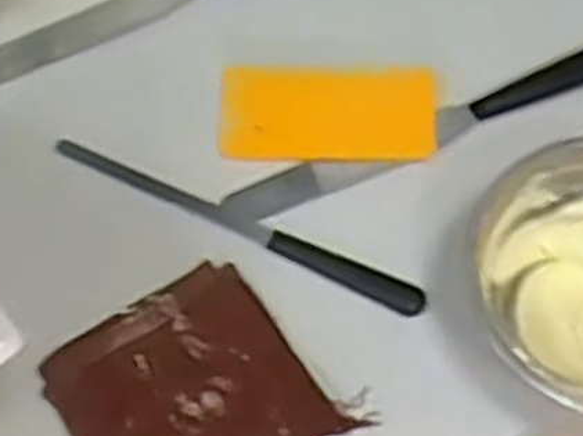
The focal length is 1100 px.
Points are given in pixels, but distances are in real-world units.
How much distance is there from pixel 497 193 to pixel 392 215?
9.3cm

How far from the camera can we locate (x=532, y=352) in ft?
2.40

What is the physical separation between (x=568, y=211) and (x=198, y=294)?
0.26 m

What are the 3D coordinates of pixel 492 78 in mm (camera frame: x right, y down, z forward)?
(148, -102, 842)

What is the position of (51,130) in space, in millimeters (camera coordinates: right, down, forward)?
(-178, -64, 815)

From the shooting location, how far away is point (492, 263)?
2.405 feet

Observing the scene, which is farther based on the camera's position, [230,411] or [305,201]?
[305,201]

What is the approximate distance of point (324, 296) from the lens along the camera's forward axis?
75.5cm

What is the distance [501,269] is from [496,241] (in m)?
0.02

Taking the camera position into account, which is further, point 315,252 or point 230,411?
point 315,252

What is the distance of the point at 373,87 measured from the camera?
31.37 inches

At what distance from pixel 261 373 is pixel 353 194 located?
15.4 centimetres

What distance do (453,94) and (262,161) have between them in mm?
156

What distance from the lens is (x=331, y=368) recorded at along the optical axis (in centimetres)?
73.0

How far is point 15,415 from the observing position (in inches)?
27.81

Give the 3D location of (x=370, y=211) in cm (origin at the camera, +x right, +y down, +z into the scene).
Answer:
(5.6, -0.4, 79.2)

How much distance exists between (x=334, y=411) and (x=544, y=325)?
0.496 feet

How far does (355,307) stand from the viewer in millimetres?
753

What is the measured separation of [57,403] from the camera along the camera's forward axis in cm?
70.2

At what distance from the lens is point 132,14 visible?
86.0 cm
